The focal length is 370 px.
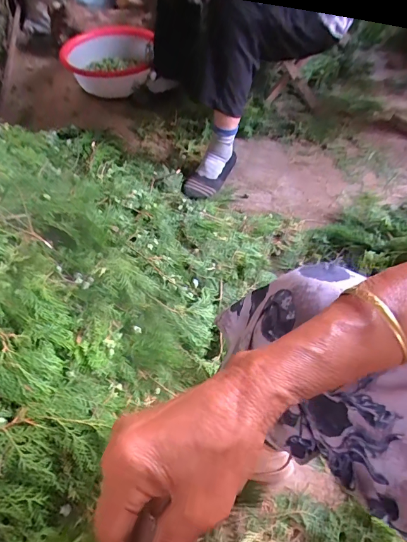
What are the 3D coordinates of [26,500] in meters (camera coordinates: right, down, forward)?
(-0.234, 0.303, 0.489)

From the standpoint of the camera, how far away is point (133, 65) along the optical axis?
1350 millimetres

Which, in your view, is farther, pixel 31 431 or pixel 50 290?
pixel 50 290

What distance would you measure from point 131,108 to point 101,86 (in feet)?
0.41

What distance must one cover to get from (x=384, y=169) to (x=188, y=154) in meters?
0.57

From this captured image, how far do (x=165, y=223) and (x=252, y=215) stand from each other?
27.3cm

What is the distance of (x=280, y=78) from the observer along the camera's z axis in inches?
45.02

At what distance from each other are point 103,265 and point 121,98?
84.9 centimetres

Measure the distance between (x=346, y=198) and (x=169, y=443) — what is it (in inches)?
36.14

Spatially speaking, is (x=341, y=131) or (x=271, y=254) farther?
(x=341, y=131)

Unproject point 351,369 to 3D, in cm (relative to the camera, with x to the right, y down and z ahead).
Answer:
(9.3, 6.2, 23.4)

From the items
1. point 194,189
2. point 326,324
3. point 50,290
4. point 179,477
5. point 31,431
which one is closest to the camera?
point 179,477

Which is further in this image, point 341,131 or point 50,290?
point 341,131

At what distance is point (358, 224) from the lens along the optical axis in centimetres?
90.7

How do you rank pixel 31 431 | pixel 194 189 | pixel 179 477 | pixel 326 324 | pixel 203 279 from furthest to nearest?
pixel 194 189 > pixel 203 279 > pixel 31 431 > pixel 326 324 > pixel 179 477

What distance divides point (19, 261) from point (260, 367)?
0.52 metres

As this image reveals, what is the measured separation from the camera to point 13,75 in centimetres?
134.9

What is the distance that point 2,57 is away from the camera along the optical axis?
1.35 meters

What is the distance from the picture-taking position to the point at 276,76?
1134 millimetres

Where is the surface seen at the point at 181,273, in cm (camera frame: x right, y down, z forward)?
(-4.5, 0.4, 74.5)

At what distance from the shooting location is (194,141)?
1149mm

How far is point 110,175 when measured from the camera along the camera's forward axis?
2.810 feet

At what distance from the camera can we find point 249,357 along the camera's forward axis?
23.2 cm
